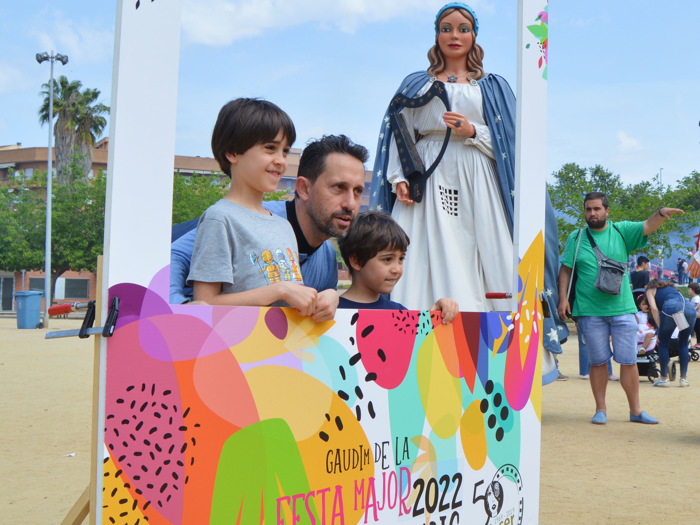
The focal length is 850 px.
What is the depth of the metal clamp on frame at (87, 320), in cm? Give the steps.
Endpoints: (45, 335), (114, 329)
Actual size ≈ 15.6 cm
Apparent size = √((114 - 45)² + (335 - 329)²) = 69 px
Depth = focal length · actual size / apparent size = 850 · 15.6 / 69 = 192.2 cm
